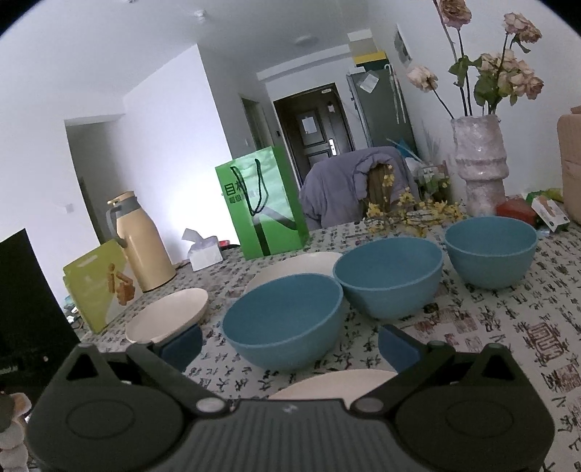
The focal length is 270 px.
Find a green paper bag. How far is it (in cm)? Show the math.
Position in the image: (259, 187)
Endpoints: (249, 154), (278, 253)
Span in the image = √((278 − 249)² + (253 − 154)²) = 103 px
True span ≈ 27.7 cm
Distance from the camera = focal length × true span ÷ span in the image = 270 × 27.7 ÷ 103 = 72.6 cm
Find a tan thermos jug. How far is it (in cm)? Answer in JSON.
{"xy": [131, 227], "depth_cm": 73.4}
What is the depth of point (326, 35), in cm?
298.2
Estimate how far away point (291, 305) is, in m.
0.385
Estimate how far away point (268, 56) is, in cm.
342.2
